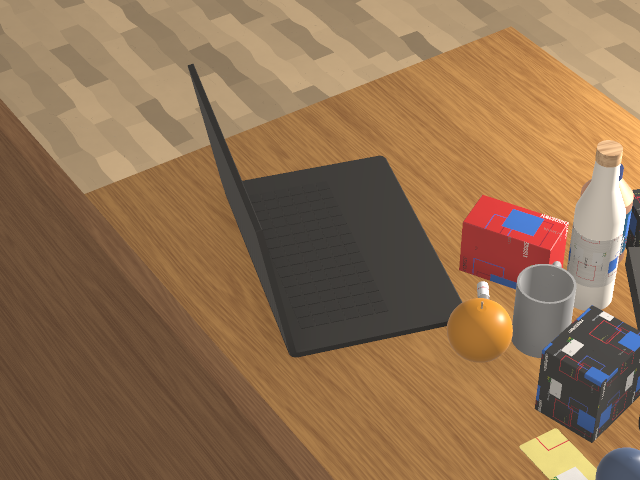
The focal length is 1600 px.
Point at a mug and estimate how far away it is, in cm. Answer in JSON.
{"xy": [542, 306], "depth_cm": 185.8}
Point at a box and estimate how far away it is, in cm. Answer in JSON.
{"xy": [590, 373], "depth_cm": 175.7}
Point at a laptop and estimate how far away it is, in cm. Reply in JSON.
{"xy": [335, 249], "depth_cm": 204.1}
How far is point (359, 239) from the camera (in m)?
2.057
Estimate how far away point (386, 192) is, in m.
2.129
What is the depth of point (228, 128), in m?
3.483
